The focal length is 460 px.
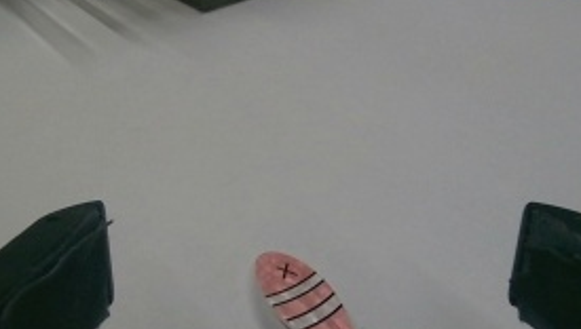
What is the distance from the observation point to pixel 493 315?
0.513ft

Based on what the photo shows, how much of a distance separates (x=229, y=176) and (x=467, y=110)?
139 mm

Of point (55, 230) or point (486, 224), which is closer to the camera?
point (55, 230)

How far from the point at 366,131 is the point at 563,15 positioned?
0.760ft

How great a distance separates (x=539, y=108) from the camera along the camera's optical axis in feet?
0.860

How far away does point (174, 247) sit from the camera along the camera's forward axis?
17.2 cm

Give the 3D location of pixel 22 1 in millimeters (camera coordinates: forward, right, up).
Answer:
(356, -210, 128)

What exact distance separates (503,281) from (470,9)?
0.266 meters

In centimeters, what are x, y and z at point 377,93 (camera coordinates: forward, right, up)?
(26.6, 4.9, 4.0)

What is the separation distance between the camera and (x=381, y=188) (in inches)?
8.01

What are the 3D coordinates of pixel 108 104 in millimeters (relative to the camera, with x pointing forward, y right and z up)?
(247, -99, 33)

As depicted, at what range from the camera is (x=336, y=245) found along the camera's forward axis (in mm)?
177

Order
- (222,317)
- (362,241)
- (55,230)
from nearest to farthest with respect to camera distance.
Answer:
(55,230) < (222,317) < (362,241)

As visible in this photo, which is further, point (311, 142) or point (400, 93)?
point (400, 93)

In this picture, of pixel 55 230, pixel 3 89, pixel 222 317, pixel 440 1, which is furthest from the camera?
pixel 440 1

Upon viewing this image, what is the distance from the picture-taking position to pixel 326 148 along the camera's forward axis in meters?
0.224

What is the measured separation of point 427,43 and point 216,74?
14.6cm

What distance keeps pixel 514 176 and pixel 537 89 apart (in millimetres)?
89

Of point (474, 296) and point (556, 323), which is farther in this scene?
point (474, 296)

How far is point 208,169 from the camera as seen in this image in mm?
208

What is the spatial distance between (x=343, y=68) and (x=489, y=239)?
0.473 ft

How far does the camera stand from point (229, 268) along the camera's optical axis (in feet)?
0.544

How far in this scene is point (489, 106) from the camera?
0.857 feet
